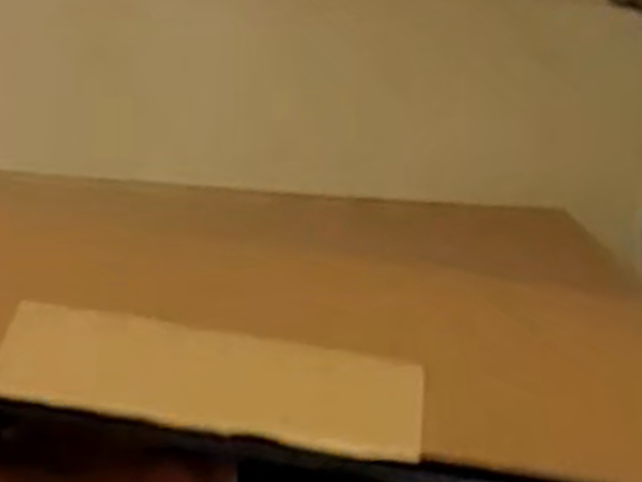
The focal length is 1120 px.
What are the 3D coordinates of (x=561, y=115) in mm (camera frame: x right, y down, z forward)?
(212, -110, 972)

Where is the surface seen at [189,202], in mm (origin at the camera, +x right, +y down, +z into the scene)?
(-80, -24, 683)

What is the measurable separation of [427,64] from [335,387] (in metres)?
0.685

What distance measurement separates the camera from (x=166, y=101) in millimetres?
1143

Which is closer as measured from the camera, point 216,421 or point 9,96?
point 216,421

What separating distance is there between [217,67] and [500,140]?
294 millimetres

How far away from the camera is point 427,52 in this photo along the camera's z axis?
101.1 cm

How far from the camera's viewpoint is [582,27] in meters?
0.934

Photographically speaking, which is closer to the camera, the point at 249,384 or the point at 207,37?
the point at 249,384

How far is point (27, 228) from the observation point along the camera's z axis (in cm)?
65.7

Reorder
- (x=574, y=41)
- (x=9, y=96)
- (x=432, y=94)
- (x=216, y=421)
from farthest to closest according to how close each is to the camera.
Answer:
(x=9, y=96) → (x=432, y=94) → (x=574, y=41) → (x=216, y=421)

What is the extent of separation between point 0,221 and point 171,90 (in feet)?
1.633

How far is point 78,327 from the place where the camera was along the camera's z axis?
15.18 inches

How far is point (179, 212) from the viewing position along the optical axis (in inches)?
26.90

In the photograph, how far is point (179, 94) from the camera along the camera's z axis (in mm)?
1136

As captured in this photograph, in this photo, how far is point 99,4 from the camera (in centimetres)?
108.0

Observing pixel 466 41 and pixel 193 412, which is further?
pixel 466 41

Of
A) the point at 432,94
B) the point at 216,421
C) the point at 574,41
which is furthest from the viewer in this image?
the point at 432,94

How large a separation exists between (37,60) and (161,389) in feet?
2.744

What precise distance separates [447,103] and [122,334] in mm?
689

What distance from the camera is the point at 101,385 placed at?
0.368 metres

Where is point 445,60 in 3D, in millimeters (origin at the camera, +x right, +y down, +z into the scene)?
(113, -163, 1002)

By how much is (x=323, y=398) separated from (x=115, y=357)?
71mm
